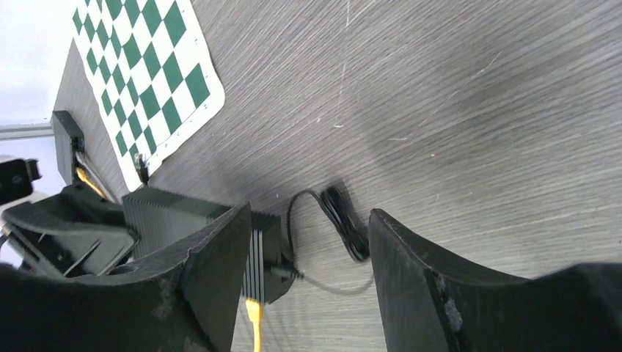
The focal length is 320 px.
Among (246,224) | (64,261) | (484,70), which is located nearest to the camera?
(246,224)

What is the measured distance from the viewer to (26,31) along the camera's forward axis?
1.793ft

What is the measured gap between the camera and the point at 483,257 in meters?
0.186

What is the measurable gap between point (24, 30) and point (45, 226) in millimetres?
475

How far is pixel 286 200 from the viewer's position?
0.287 m

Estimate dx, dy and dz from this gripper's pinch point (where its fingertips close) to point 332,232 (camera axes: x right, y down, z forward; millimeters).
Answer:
(19, 29, 109)

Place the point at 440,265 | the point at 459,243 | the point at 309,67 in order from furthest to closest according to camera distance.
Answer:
the point at 309,67, the point at 459,243, the point at 440,265

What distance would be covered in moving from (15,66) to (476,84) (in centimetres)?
81.3

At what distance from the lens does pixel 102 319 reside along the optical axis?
5.1cm

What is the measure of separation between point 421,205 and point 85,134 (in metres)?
0.685

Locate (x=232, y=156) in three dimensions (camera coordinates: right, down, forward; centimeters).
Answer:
(-8.2, -2.1, 32.5)

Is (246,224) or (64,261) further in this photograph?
(64,261)

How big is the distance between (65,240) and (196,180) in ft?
0.460

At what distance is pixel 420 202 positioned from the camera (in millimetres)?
205

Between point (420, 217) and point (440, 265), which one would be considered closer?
point (440, 265)

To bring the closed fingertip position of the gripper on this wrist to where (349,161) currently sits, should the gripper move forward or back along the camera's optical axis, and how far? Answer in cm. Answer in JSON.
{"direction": "forward", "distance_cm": 8.4}

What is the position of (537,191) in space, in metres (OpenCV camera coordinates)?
(0.116, 0.008, 0.162)

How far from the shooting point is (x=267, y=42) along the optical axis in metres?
0.261

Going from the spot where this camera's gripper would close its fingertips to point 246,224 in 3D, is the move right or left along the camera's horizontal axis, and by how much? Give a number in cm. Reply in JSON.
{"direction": "left", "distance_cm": 2.6}

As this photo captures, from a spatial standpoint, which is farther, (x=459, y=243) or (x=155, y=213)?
(x=155, y=213)

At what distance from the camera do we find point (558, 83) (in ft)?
0.485

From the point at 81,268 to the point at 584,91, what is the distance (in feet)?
1.253

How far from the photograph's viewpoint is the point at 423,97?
189 mm

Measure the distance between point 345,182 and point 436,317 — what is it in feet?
0.583

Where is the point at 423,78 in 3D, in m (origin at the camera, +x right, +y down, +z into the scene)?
(0.065, -0.059, 0.187)

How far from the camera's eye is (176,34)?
1.128 feet

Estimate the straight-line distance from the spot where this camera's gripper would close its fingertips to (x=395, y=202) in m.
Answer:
0.089
